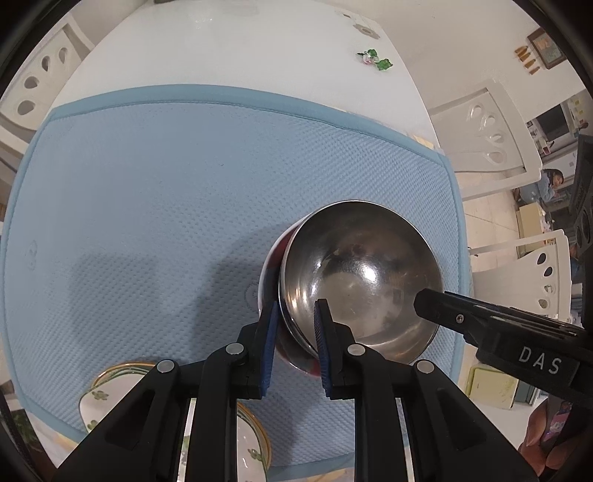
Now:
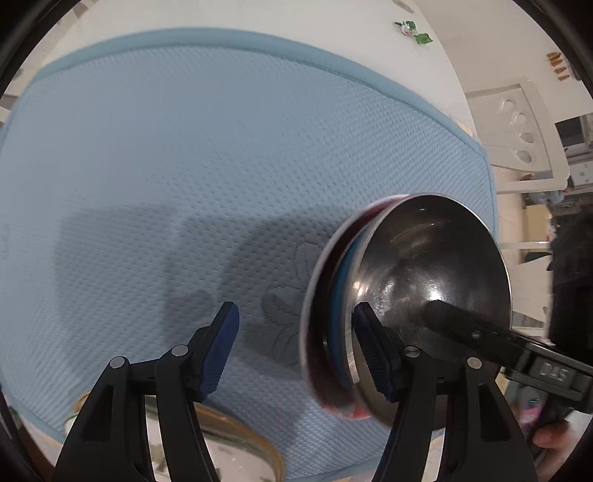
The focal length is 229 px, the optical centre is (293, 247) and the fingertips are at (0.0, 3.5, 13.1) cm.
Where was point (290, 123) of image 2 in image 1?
[260, 162]
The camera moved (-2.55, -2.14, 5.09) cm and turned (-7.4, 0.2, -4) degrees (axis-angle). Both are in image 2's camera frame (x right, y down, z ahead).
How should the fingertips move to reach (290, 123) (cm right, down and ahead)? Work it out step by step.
Match in image 1: (260, 162)
Lens distortion: too large to triangulate
Depth by eye ~ 15.9 cm
Right of the camera ~ -0.2 cm
Down from the camera ~ -9.7 cm
Offset = (right, down, depth) - fingertips = (-0.2, -9.7, 15.9) - (0.0, 3.5, 13.1) = (-0.2, -13.2, 2.8) cm
Between the fingers? no
